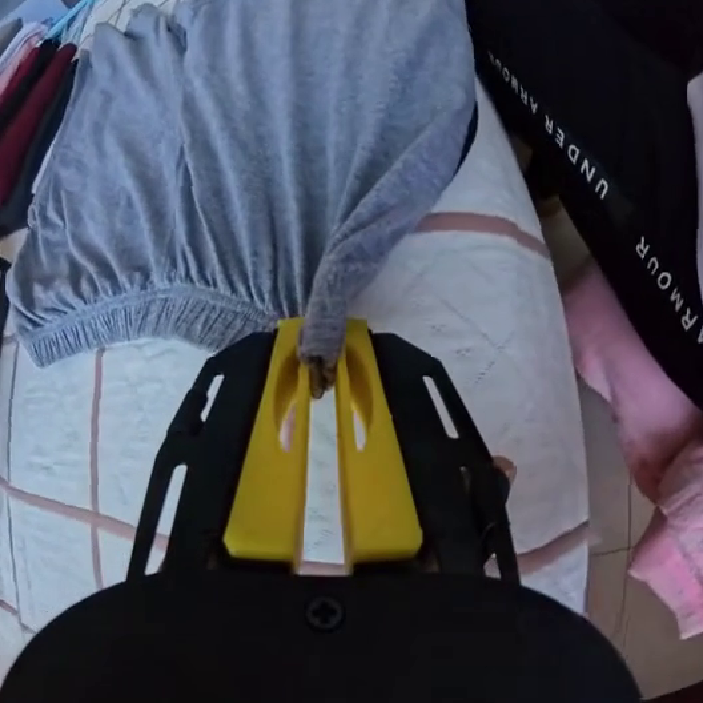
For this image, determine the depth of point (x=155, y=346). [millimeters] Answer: Somewhere near 281 mm.
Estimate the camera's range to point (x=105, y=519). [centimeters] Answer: The camera is 27.9 cm from point (x=105, y=519).
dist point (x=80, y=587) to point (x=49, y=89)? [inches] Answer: Best guess: 30.3 in.
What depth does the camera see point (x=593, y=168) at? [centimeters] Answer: Somewhere near 26.6 cm.
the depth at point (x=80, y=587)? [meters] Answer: It's 0.283 m away.
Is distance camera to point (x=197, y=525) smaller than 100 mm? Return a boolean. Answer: true
